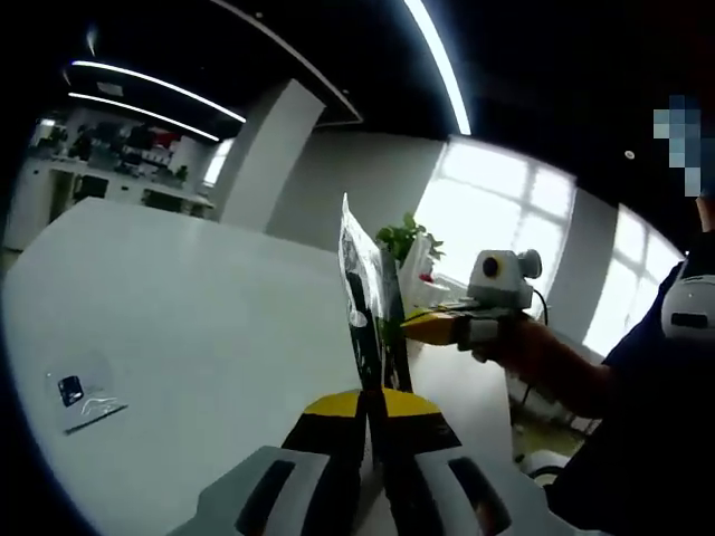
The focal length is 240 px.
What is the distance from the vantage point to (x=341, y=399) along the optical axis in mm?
97

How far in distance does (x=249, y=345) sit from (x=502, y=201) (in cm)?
271.1

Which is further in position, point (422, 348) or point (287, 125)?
point (287, 125)

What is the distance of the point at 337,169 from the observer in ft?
9.847

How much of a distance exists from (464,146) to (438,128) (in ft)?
1.347

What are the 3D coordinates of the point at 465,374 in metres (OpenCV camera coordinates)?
(0.168, 0.162, 0.365)

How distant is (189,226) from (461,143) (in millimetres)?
2922

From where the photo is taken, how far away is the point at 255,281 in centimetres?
39.9

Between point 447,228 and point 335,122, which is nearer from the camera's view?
point 447,228

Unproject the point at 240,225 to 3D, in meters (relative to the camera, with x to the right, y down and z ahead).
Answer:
(-1.528, -0.675, 2.495)

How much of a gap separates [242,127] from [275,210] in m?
1.411

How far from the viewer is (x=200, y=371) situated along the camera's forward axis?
0.142 metres

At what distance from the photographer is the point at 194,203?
1795mm

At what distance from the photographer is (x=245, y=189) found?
2331 millimetres

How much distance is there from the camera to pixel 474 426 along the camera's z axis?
214 millimetres

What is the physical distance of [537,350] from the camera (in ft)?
0.726

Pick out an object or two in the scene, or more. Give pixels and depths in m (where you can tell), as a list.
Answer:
- potted plant (402, 237): 1.144 m
- small clear packet (82, 393)
- wide white table (179, 302): 0.211 m
- sachet (364, 293)
